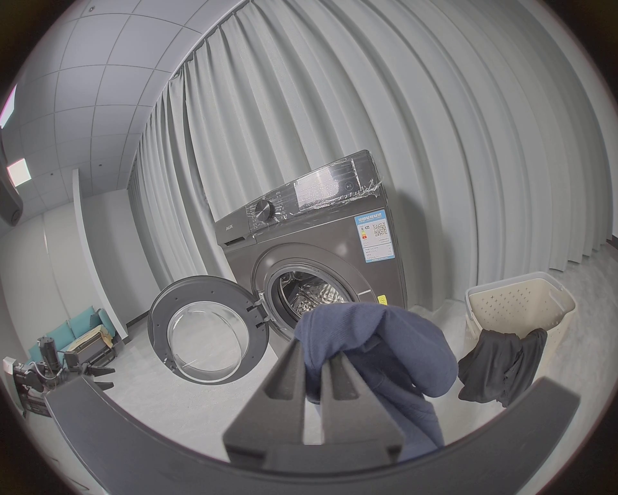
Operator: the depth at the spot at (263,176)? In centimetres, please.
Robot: 100.3 centimetres
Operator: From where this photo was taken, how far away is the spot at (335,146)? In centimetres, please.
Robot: 81.9 centimetres
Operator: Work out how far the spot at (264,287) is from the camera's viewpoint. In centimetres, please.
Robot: 58.7 centimetres
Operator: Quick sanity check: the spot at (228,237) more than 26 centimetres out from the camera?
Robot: Yes
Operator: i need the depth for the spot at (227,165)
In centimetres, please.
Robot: 109.2 centimetres
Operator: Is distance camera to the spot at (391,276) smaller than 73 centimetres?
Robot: Yes
